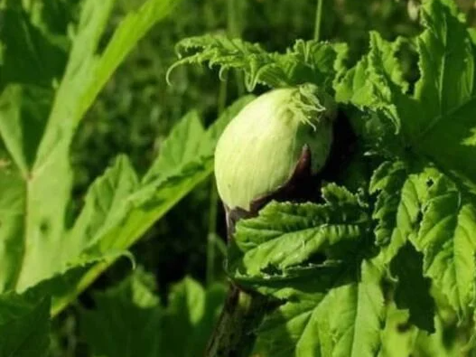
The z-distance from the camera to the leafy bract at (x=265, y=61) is 82.7 cm.
